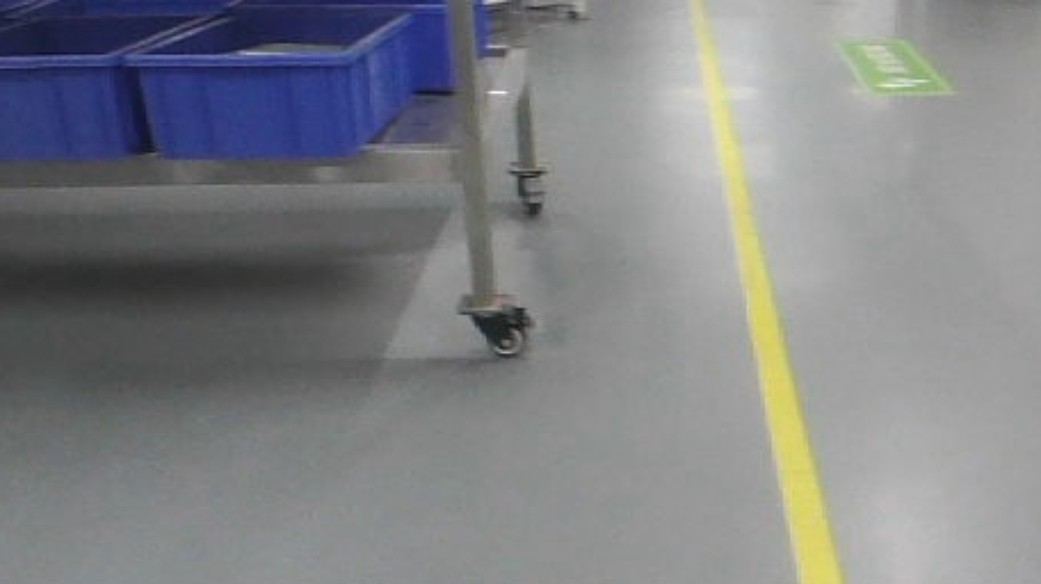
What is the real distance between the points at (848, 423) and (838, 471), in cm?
12.4
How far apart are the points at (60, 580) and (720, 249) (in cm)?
143.2
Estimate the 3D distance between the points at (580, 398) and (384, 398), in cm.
33.6
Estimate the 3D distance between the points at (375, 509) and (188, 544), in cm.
26.0
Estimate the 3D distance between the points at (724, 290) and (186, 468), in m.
1.095
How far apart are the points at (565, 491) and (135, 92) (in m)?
0.962
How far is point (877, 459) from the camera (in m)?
1.704
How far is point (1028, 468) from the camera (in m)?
1.686
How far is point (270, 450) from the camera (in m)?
1.821
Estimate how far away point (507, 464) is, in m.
1.744
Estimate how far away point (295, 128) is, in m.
1.823
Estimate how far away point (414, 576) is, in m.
1.483
